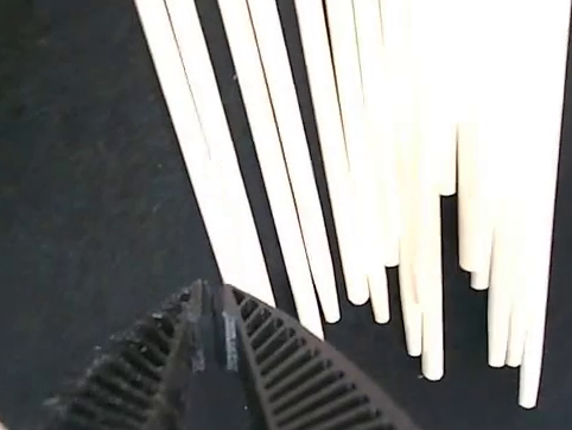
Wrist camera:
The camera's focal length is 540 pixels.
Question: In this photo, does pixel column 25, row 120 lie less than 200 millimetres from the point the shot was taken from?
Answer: Yes

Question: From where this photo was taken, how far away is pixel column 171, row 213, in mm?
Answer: Approx. 134 millimetres

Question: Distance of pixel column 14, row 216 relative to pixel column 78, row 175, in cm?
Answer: Approx. 1.9 centimetres

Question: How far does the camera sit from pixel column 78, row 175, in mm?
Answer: Approx. 127 millimetres

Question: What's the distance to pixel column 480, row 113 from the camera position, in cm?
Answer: Approx. 13.7 centimetres

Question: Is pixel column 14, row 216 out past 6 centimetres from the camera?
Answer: Yes

